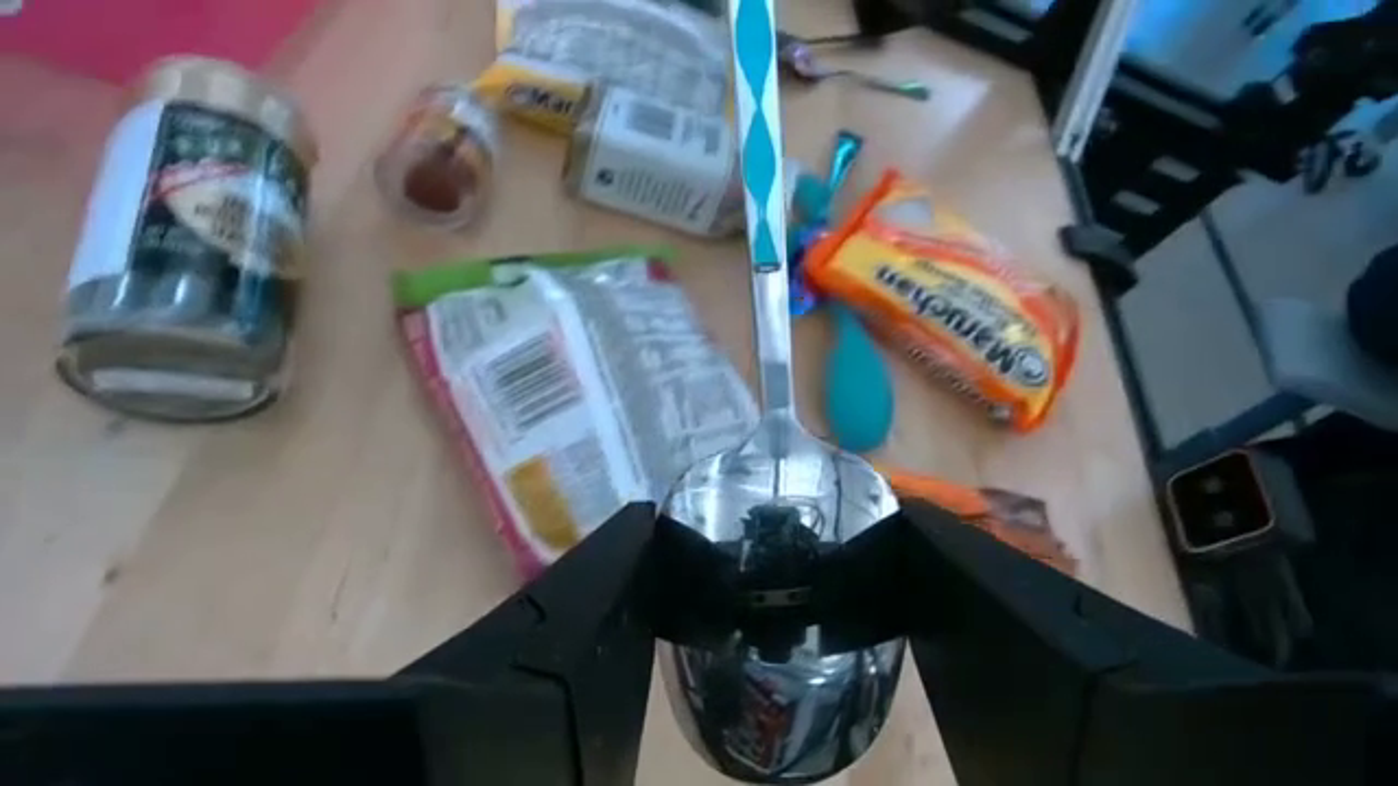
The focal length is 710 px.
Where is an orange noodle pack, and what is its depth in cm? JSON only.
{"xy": [942, 295], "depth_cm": 33.9}
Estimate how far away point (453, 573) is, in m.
0.233
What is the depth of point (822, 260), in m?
0.340
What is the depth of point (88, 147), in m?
0.269
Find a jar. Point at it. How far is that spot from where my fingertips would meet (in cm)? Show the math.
Where the fingertips would meet: pixel (770, 523), depth ~ 11.0 cm
Jar: pixel (188, 241), depth ~ 19.9 cm
Ahead = object depth - fingertip depth = 19.9 - 11.0 = 8.9 cm
Right of the fingertips ~ -15.7 cm
Down from the fingertips ~ -6.4 cm
Straight-line distance = sqrt(ahead**2 + right**2 + down**2) = sqrt(8.9**2 + (-15.7)**2 + (-6.4)**2) = 19.1 cm
